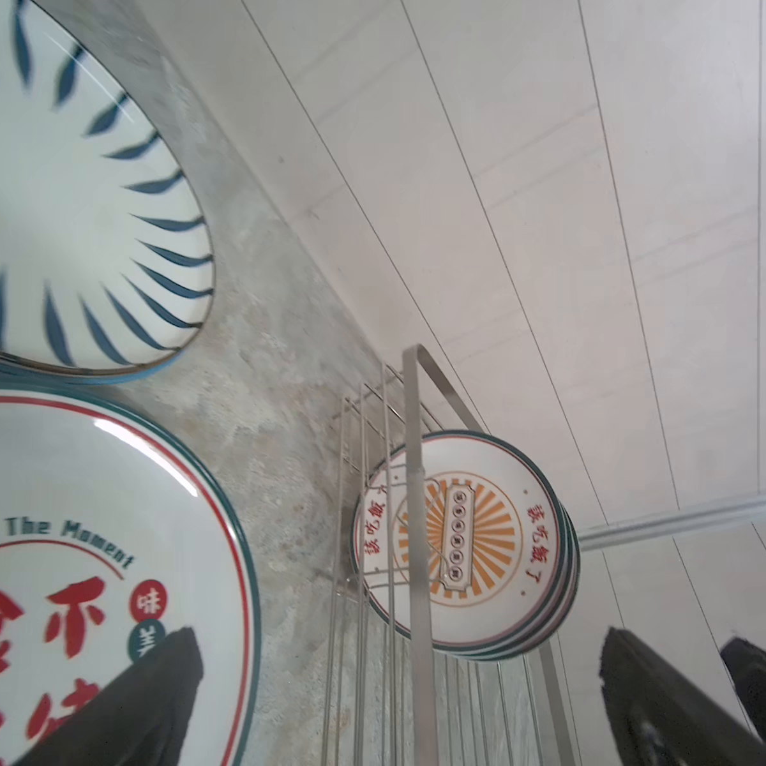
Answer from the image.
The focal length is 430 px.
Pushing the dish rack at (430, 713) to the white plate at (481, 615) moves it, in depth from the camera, farther
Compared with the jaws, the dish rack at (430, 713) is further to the right in the image.
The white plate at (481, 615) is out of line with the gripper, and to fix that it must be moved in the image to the left.
